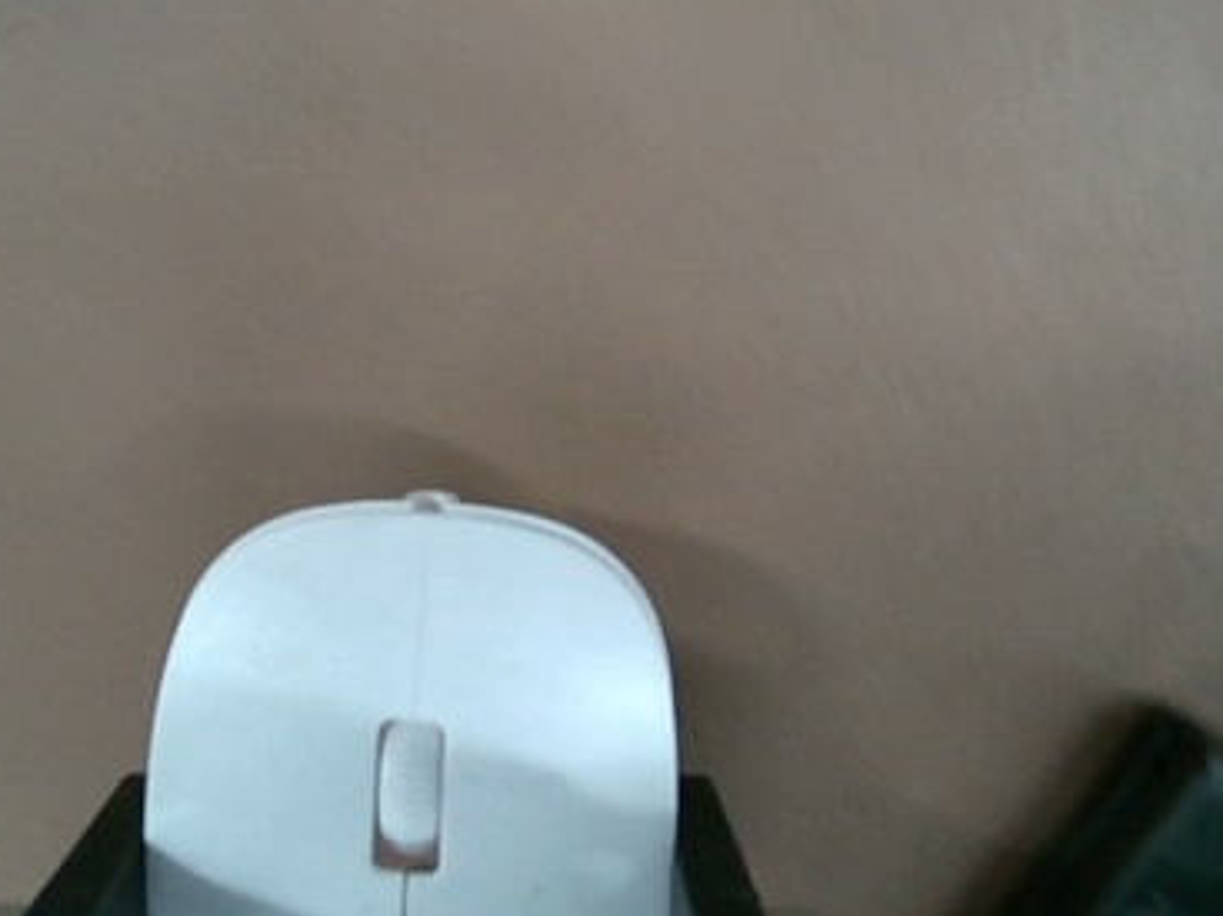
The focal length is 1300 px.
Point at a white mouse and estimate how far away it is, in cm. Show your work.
Position in the image: (414, 767)
Opposite edges: (148, 839), (671, 839)
Span in the image = 671 − 148 = 523 px
Real span ≈ 5.4 cm
Distance = focal length × real span / span in the image = 1300 × 5.4 / 523 = 13.4 cm
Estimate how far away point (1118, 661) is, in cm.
16.3
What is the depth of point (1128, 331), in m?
0.15
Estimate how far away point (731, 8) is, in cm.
15.1
